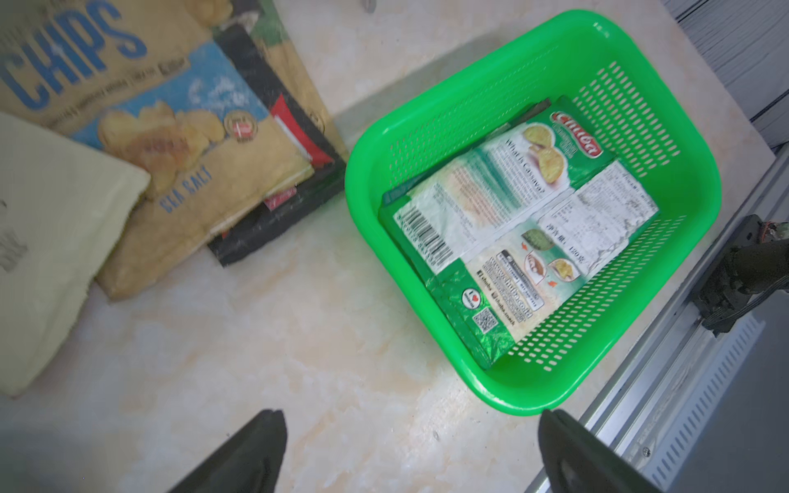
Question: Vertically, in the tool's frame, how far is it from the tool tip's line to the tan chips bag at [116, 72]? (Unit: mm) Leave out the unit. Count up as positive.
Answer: +116

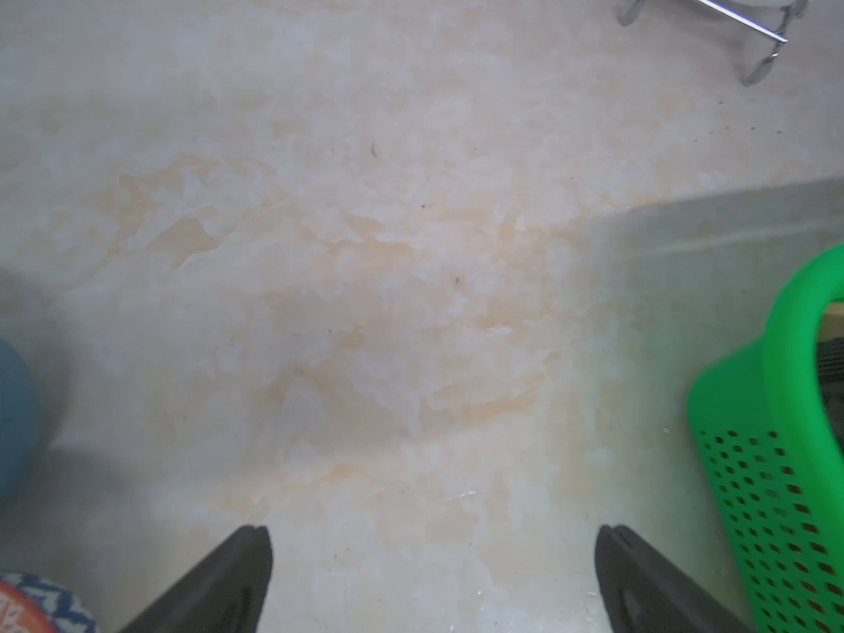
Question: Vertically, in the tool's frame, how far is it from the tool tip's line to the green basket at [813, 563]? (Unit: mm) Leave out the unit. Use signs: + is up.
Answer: -55

